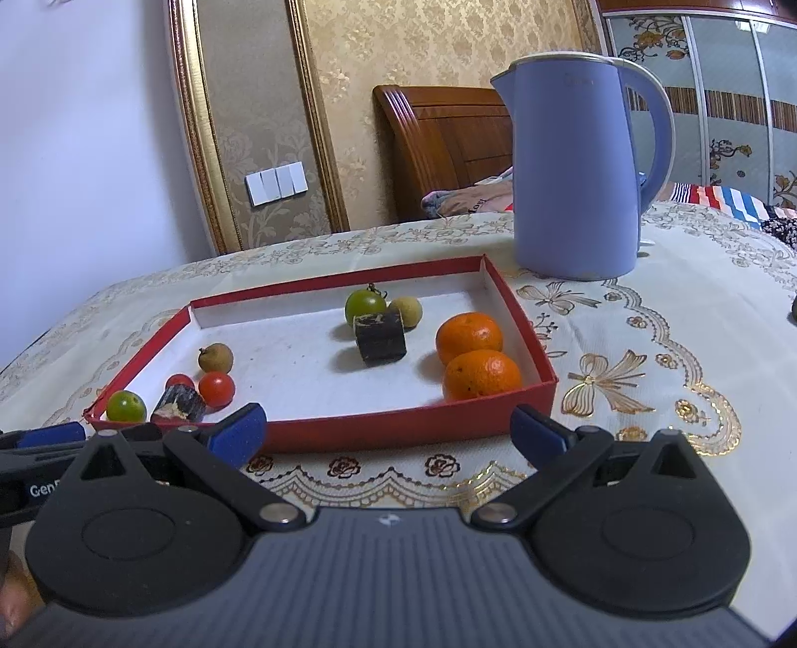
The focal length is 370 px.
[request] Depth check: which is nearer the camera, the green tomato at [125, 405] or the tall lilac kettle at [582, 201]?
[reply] the green tomato
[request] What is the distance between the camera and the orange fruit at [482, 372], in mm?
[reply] It's 187mm away.
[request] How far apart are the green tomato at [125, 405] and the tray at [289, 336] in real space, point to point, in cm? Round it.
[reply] About 16cm, straight-line.
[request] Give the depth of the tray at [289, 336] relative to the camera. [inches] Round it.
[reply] The tray at [289, 336] sits about 13in away.
